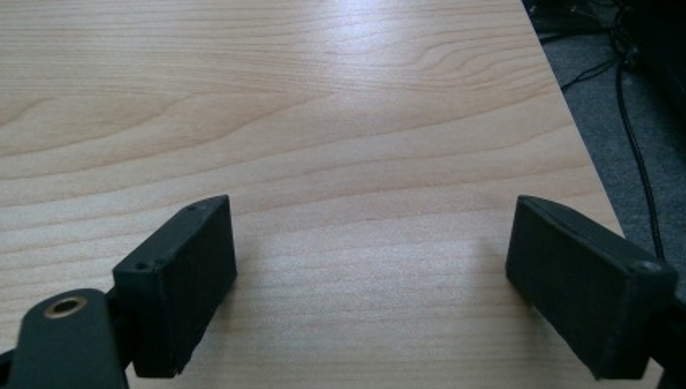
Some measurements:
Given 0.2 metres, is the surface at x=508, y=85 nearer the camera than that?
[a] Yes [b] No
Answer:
[a]
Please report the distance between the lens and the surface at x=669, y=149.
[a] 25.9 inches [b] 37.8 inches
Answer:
[b]
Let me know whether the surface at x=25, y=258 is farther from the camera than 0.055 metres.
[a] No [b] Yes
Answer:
[b]
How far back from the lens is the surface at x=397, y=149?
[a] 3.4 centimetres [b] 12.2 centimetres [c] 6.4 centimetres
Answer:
[b]
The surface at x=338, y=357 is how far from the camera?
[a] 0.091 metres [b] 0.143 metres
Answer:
[a]
